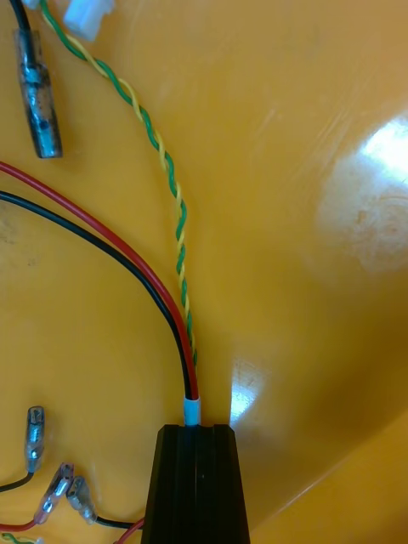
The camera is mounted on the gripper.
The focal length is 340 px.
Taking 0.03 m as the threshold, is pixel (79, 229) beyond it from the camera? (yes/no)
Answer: yes
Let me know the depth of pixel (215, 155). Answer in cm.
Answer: ~7.2 cm
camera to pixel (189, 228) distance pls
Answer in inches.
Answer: ~3.1 in
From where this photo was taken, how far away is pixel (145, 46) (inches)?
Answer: ~2.5 in
